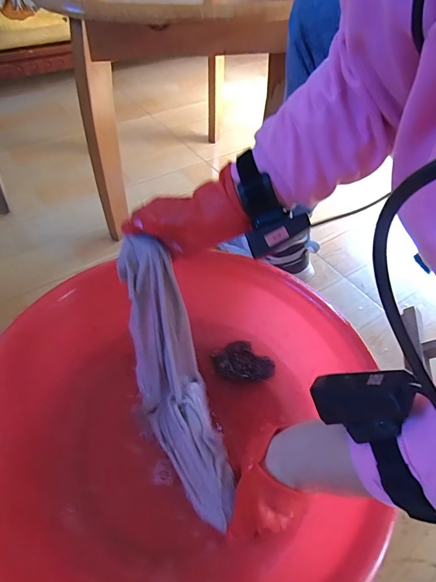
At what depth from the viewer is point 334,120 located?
34.0cm

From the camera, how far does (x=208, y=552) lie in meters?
0.413

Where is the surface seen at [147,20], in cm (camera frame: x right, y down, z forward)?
(-9.0, -34.5, 48.6)

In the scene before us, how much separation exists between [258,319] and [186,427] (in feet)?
0.662

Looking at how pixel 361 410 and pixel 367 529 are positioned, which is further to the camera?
pixel 367 529

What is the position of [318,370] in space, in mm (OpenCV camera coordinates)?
(138, 108, 521)

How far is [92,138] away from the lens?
626mm

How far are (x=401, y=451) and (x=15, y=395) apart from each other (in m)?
0.424

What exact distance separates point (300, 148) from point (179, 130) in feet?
2.917

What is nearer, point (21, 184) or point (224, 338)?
point (224, 338)

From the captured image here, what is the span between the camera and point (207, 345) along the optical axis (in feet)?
2.106

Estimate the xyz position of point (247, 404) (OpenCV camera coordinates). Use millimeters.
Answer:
(43, 166, 557)

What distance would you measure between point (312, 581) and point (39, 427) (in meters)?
0.345

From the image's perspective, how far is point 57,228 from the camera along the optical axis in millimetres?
820

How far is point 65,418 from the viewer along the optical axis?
1.644 feet

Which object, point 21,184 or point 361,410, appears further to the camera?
point 21,184

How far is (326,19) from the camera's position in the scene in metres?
0.412

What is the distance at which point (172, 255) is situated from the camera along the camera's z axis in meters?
0.475

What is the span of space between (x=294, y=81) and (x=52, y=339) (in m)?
0.466

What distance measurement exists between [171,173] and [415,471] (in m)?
0.893

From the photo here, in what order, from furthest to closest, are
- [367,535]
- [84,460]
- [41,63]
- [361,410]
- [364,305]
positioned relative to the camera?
[41,63] > [364,305] > [84,460] > [367,535] > [361,410]

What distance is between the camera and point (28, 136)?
1.067m

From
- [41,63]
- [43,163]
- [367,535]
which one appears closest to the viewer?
[367,535]
